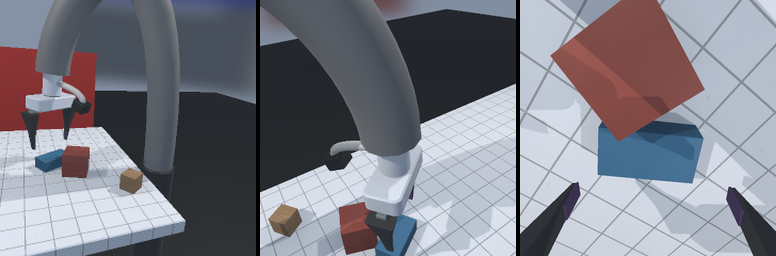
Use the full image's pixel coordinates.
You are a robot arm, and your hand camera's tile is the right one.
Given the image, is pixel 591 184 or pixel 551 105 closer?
pixel 551 105

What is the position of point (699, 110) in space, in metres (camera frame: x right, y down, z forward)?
(0.046, -0.015, 0.173)

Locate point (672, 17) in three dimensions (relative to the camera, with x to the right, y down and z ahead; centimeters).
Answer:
(1.8, -8.2, 14.5)

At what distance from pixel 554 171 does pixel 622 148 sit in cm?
9.0

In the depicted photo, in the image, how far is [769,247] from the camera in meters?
0.087

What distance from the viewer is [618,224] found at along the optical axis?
0.227 meters

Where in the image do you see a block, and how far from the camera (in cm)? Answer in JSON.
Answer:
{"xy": [651, 152], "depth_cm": 15.6}

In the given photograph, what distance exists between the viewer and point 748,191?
209 mm

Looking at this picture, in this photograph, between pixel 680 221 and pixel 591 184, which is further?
pixel 680 221

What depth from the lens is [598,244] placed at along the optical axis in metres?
0.240

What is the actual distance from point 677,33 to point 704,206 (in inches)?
7.00

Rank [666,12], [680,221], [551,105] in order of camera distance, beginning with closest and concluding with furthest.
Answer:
[666,12], [551,105], [680,221]

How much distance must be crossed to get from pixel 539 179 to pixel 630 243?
0.432ft

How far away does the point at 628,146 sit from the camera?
0.506 ft

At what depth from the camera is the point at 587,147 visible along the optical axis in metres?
0.187

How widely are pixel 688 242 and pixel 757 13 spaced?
9.67 inches

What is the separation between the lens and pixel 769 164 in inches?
7.71

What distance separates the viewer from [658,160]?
15.9 cm
